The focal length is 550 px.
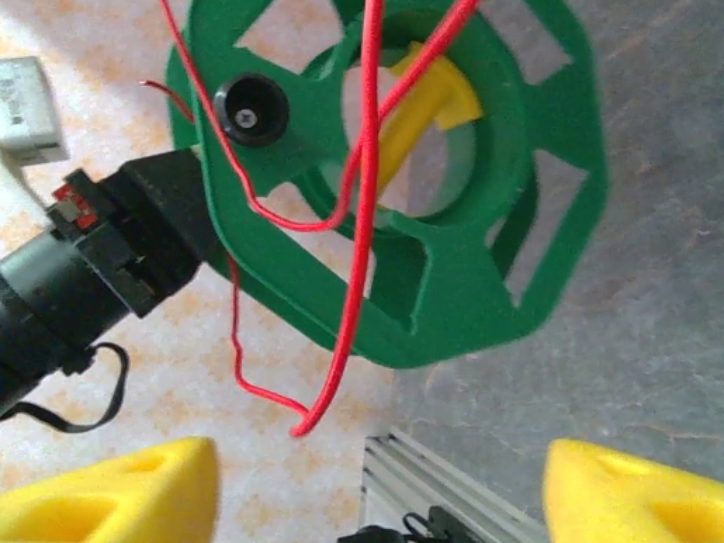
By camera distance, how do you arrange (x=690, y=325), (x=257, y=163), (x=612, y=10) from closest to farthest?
1. (x=257, y=163)
2. (x=690, y=325)
3. (x=612, y=10)

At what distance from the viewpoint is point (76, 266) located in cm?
25.1

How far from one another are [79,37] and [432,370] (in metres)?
0.594

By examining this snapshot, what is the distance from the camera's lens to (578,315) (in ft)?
1.432

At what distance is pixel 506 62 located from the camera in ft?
1.057

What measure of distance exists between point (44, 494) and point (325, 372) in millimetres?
733

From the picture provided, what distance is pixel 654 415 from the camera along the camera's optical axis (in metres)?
0.364

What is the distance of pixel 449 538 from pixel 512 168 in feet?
1.276

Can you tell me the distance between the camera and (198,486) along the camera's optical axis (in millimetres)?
87

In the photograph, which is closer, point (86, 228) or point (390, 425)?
point (86, 228)

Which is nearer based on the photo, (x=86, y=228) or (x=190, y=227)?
(x=86, y=228)

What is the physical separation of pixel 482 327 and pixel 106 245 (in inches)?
7.55

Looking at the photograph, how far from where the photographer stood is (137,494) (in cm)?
7.3

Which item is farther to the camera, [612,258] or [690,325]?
[612,258]

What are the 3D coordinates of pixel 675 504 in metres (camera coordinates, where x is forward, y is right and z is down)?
(0.070, 0.041, 0.030)

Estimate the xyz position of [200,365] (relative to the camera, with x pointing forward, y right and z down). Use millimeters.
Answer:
(734, -212, 123)

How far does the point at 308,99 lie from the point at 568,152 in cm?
18.3

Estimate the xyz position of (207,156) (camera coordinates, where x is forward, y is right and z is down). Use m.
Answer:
(0.232, -0.065, -0.048)

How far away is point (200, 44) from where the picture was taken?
23.3 centimetres

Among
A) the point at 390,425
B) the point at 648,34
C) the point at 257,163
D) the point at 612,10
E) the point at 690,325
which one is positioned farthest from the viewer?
the point at 390,425

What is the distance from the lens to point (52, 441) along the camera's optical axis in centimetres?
67.4

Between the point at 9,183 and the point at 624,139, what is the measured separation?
1.287 ft

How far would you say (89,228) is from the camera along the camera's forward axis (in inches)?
9.59
